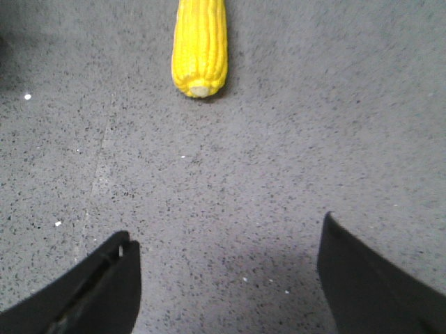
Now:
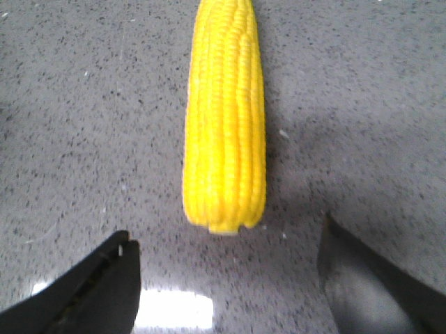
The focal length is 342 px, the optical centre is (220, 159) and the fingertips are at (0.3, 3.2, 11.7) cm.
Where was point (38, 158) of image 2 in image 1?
[69, 65]
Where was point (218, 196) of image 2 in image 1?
[195, 62]
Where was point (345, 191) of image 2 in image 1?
[282, 84]
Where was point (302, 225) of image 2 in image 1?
[253, 102]
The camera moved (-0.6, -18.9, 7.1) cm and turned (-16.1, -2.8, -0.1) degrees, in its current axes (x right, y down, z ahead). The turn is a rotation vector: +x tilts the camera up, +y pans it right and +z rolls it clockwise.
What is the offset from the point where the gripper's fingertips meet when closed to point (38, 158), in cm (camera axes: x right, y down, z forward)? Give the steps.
In image 1: (69, 65)
Lens distortion: small
Corrected for the turn = (69, 65) rotated by (16.1, 2.8, 0.1) degrees = (71, -47)
Disparity in y = -47 - 158 = -205 px
Pixels from centre = -47 - 159 = -206 px
Depth = (focal length * move down - pixels from centre * move ahead) / disparity = (342 * (-18.9) - (-206) * 7.1) / (-205) = (-6463.8 - (-1462.6)) / (-205) = -5001.2 / (-205) = 24.4 cm
Right of the camera ≈ -12.8 cm
Down from the camera ≈ 0.0 cm
From the fingertips = (right, down, depth) - fingertips = (-12.8, 0.0, 24.4) - (0.3, 3.2, 11.7) = (-13.1, -3.2, 12.7) cm
Between the fingers? no
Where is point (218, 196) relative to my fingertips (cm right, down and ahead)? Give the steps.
In image 1: (195, 62)
Lens distortion: small
Corrected for the turn = (195, 62) rotated by (16.1, 2.8, 0.1) degrees = (210, -54)
Disparity in y = -54 - 196 = -250 px
Pixels from centre = -54 - 159 = -213 px
Depth = (focal length * move down - pixels from centre * move ahead) / disparity = (342 * (-18.9) - (-213) * 7.1) / (-250) = (-6463.8 - (-1512.3)) / (-250) = -4951.5 / (-250) = 19.8 cm
Right of the camera = (x - centre x) * depth / focal length = (218 - 220) * 19.8 / 342 = -0.1 cm
Down from the camera = (y - centre y) * depth / focal length = (196 - 159) * 19.8 / 342 = 2.1 cm
From the fingertips = (right, down, depth) - fingertips = (-0.1, 2.1, 19.8) - (0.3, 3.2, 11.7) = (-0.4, -1.1, 8.1) cm
Between the fingers? no
